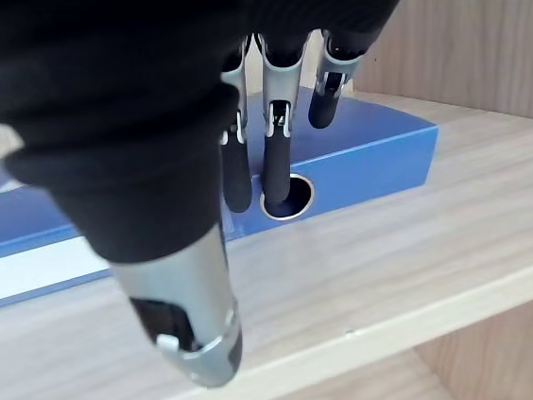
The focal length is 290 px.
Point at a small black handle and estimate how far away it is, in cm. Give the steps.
Position in the image: (276, 156)
Edges: (275, 127), (275, 202)
Size in the image = 202 - 127 = 75 px
Real size: about 3.8 cm
Distance from the camera = focal length * real size / size in the image = 290 * 3.8 / 75 = 14.7 cm
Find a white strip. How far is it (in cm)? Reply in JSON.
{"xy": [32, 269], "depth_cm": 15.5}
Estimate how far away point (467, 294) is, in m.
0.11
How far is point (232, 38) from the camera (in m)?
0.05
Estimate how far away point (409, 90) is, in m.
0.33
